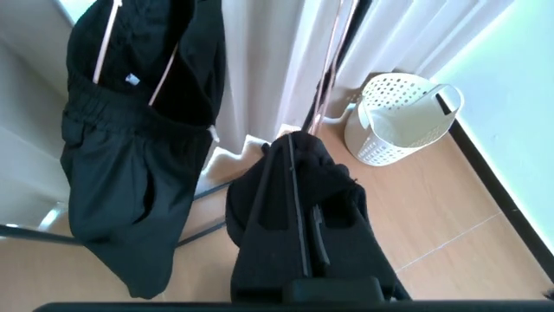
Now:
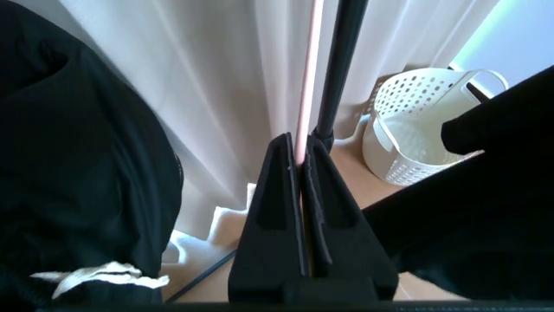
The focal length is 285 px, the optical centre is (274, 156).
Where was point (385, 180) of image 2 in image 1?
[357, 157]
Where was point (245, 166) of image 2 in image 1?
[251, 116]
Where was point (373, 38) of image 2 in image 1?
[374, 37]
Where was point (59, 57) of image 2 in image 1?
out of view
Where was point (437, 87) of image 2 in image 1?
[414, 92]
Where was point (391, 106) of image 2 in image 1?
[376, 100]
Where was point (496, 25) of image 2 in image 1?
[469, 55]
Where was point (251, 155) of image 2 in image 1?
[260, 106]
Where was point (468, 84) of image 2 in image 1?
[437, 94]
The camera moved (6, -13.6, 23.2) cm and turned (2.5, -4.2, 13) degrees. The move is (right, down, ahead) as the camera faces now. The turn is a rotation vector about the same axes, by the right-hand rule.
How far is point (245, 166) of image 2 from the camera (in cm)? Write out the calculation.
Match in image 1: (251, 116)
Lens distortion: small
Corrected for the turn = (251, 116) rotated by (-2.5, 4.2, -13) degrees = (265, 132)
Shift in y = 132 - 166 = -34 px
Pixels from centre = 132 - 156 = -24 px
Depth = (focal length * move down - pixels from centre * move ahead) / shift = (285 * (-13.6) - (-24) * 23.2) / (-34) = (-3876 - (-556.8)) / (-34) = -3319.2 / (-34) = 97.6 cm
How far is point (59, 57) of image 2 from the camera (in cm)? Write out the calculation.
Match in image 1: out of view, so can't triangulate
Depth by eye ~ 24.3 cm
